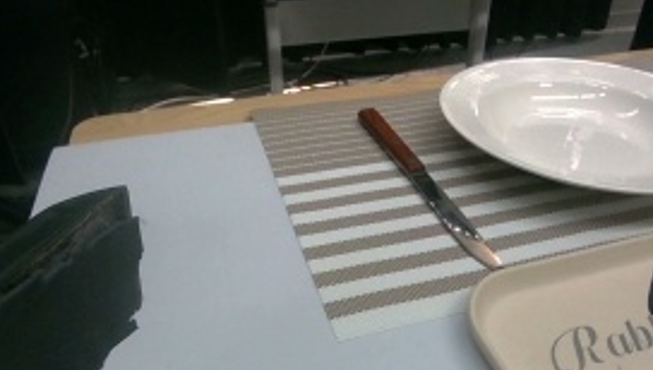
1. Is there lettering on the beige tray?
Yes, there is dark lettering on the beige tray.
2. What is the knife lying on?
It is lying on a striped placemat on a table.
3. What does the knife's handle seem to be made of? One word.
Wood
4. Depth of the spot at pixel (370, 56) minus depth of the spot at pixel (404, 22) (feet)? Reply in plain English.
Around 1.6 ft deeper.
5. Can you estimate how far the knife seen at (428, 188) is from the spot at pixel (493, 354) (feet)? Reply in plain English.
Straight line: 0.5 ft.
